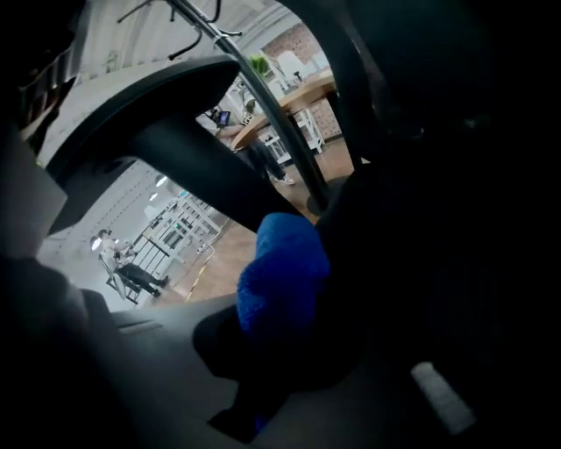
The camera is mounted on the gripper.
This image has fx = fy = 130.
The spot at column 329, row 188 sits 1.161 m from the camera.
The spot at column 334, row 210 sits 0.157 m from the camera.
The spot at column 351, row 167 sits 1.256 m from the camera.
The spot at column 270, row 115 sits 0.294 m from the camera.
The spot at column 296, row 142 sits 0.340 m from the camera.
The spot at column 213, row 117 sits 0.782 m from the camera.
